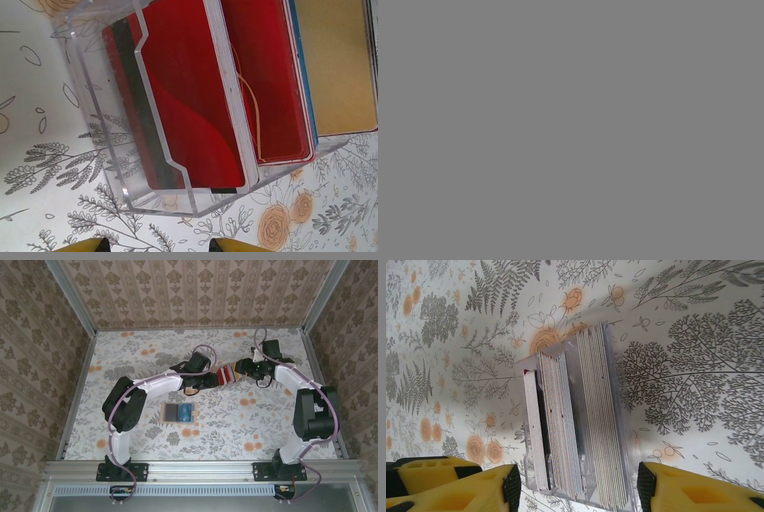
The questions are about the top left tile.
Gripper vs the tan-yellow card at pixel (331, 51) in the camera picture: move up or move down to point straight at it? Answer in JSON. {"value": "up"}
Is the tan-yellow card at pixel (331, 51) to the gripper's left or to its right? Answer in JSON. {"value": "right"}
tcp to the tan-yellow card at pixel (331, 51) along the approach axis, how far
(Unit: cm) Answer in JSON. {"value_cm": 6.0}
